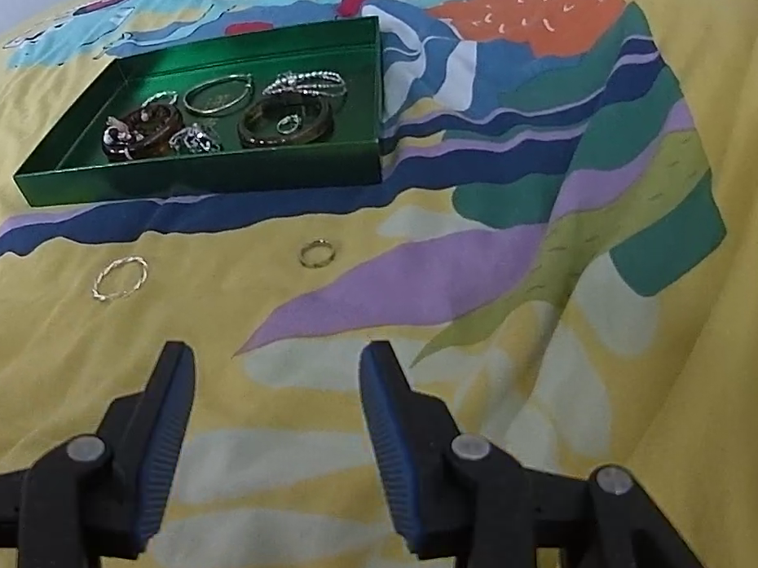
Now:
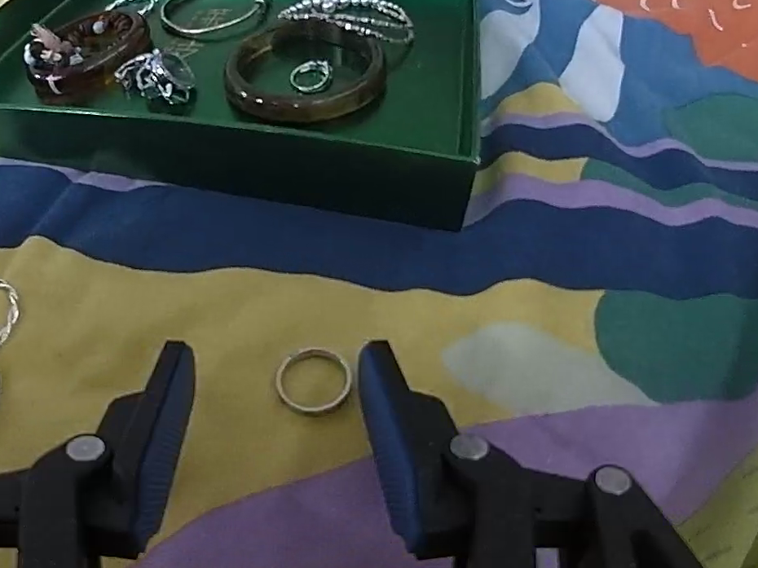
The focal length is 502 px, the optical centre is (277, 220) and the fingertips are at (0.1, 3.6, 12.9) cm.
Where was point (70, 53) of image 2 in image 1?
[134, 133]
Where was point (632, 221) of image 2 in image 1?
[474, 153]
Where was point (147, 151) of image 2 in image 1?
[203, 178]
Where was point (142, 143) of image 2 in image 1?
[203, 171]
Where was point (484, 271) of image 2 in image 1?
[392, 191]
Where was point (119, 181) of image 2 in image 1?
[190, 198]
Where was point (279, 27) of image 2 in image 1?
[265, 100]
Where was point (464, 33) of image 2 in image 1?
[378, 81]
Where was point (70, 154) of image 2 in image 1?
[152, 190]
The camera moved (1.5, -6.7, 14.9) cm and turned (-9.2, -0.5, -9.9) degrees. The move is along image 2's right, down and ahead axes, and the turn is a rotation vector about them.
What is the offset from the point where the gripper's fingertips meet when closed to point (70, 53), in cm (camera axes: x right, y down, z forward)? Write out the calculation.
Match in image 1: (134, 133)
Lens distortion: too large to triangulate
Depth by eye: about 24.7 cm
Right of the camera: about -11.3 cm
Down from the camera: about -9.2 cm
From the fingertips = (right, down, depth) - fingertips = (-11.3, -9.2, 24.7) - (0.1, 3.6, 12.9) = (-11.4, -12.8, 11.8) cm
Is that point where the fingertips would close? no
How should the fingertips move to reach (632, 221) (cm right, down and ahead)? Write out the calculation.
Match in image 1: (474, 153)
Lens distortion: too large to triangulate
Depth by eye: about 14.0 cm
Right of the camera: about 12.1 cm
Down from the camera: about 0.0 cm
From the fingertips = (right, down, depth) - fingertips = (12.1, 0.0, 14.0) - (0.1, 3.6, 12.9) = (12.0, -3.6, 1.1) cm
Is that point where the fingertips would close? no
